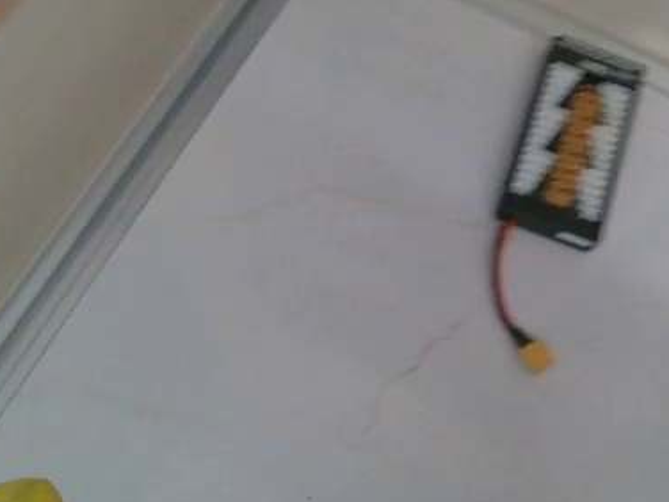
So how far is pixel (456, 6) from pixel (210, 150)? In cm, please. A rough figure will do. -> They're about 21 cm apart.
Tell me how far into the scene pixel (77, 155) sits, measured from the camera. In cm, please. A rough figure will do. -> 45 cm, roughly.
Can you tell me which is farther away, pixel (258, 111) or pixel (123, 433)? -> Farther: pixel (258, 111)
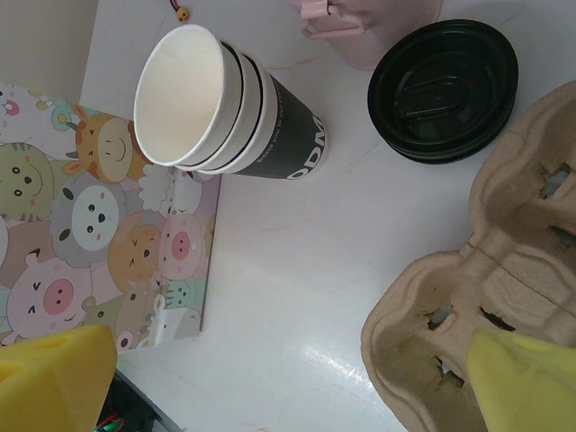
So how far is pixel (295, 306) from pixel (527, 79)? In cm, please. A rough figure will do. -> They're about 25 cm apart.
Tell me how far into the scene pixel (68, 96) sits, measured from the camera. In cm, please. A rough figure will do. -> 64 cm, roughly.
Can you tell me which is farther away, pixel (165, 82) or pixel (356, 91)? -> Farther: pixel (356, 91)
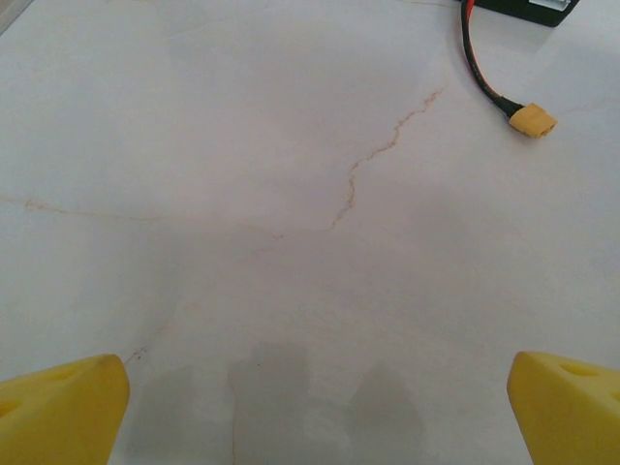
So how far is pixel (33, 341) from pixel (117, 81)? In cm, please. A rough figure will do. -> They're about 12 cm apart.
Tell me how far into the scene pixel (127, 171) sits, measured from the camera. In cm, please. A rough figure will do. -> 16 cm, roughly.
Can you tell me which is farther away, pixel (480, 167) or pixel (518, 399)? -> Farther: pixel (480, 167)
